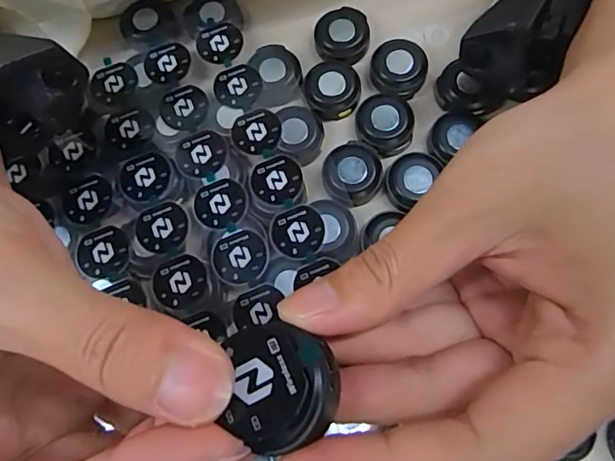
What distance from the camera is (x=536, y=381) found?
0.354ft

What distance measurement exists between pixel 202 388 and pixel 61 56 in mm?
139

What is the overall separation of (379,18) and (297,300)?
0.187 metres

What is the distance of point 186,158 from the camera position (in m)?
0.242

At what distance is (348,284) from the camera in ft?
0.424

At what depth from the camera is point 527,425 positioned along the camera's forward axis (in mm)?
105

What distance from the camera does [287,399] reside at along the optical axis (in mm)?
116

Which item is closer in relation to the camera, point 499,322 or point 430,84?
point 499,322

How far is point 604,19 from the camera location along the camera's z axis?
0.153 meters

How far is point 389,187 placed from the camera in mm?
236

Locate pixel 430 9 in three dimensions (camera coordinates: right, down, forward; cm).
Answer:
(6.8, -12.3, 26.2)

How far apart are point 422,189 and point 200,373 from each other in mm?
151

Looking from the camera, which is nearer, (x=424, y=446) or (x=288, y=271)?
(x=424, y=446)

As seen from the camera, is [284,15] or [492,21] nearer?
[492,21]

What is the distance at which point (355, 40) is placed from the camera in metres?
0.253

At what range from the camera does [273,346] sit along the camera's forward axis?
4.82 inches

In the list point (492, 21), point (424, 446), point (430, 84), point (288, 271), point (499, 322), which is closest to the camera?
point (424, 446)

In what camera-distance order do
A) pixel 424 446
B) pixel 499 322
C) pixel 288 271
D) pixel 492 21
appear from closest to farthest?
1. pixel 424 446
2. pixel 499 322
3. pixel 492 21
4. pixel 288 271

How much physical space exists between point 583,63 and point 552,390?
95 mm

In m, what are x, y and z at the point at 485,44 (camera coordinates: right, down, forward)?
(0.074, -0.077, 0.195)

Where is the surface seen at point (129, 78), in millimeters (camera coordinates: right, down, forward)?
(-92, -80, 253)

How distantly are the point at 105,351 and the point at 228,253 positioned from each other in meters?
0.120

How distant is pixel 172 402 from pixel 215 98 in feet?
0.565
